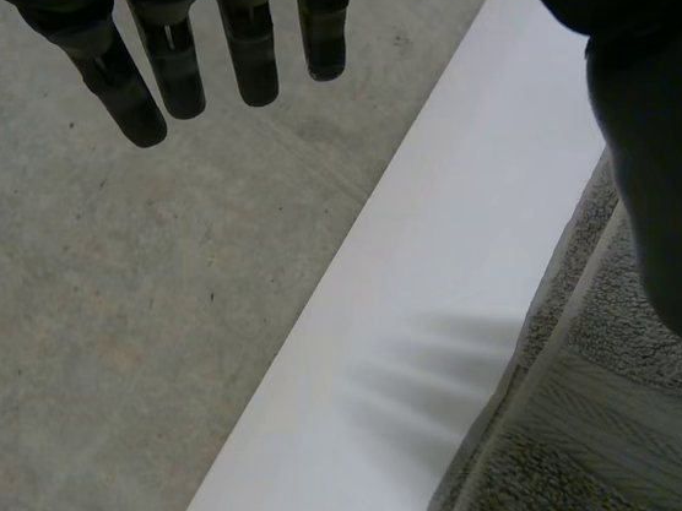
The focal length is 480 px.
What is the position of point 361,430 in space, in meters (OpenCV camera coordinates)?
(0.014, 0.124, 0.337)

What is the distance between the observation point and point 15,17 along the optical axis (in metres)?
0.474

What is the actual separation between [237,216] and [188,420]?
0.234 metres

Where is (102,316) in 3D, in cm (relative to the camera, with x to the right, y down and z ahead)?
(-24.7, 6.4, 49.3)

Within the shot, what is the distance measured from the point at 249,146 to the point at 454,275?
0.319 metres

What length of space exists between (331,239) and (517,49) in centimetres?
29.0

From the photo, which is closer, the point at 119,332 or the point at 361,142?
the point at 119,332

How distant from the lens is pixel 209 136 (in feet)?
1.787

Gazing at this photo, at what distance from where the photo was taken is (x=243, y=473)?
0.453m

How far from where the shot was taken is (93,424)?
484 millimetres

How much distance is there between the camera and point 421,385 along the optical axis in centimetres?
31.1

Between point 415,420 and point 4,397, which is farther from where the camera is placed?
point 4,397

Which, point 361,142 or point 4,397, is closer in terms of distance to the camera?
point 4,397

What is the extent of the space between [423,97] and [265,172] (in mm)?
251

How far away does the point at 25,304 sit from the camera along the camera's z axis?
1.526 feet

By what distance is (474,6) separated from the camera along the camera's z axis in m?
0.705

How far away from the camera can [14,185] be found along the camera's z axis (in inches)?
18.34
